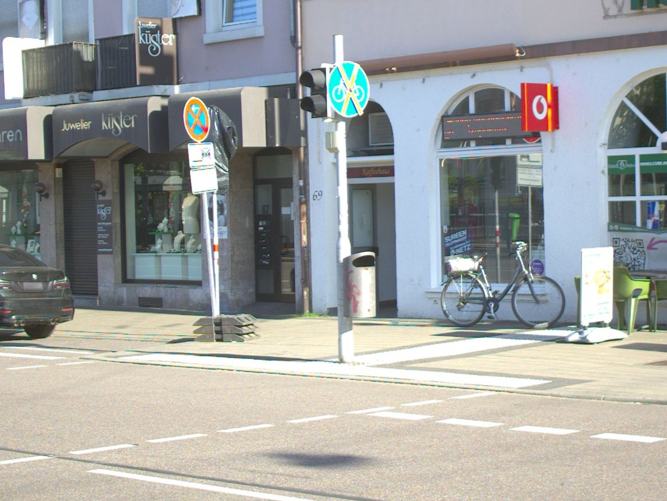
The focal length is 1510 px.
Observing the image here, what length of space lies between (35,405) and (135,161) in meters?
15.5

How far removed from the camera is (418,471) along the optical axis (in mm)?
9236

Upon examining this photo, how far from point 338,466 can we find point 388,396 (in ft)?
12.2

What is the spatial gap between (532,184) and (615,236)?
179 inches

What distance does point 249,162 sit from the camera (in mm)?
25718

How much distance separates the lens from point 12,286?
21.5 m

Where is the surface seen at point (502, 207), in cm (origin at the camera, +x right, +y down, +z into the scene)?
(274, -69, 2447)

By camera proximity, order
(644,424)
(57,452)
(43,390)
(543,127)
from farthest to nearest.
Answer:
(543,127)
(43,390)
(644,424)
(57,452)

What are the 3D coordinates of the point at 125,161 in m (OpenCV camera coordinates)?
(-3.83, -1.62, 27.82)

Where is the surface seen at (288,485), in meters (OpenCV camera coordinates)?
(-0.26, 1.35, 8.75)

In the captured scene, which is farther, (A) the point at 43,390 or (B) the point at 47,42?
(B) the point at 47,42

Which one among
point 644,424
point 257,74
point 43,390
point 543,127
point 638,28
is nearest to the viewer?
point 644,424

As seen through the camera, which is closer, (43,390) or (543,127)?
(43,390)

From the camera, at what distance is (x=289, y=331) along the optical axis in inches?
804

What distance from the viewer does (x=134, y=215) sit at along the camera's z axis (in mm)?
27938

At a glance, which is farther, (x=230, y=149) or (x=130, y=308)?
(x=130, y=308)

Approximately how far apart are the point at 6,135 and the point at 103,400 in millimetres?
15443

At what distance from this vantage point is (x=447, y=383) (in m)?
14.0

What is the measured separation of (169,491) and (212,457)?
127cm

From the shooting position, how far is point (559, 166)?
21.1m

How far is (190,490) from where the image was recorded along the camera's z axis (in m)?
8.58

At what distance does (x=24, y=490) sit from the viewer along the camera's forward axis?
8.53 metres

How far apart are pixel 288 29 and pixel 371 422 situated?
1414 cm
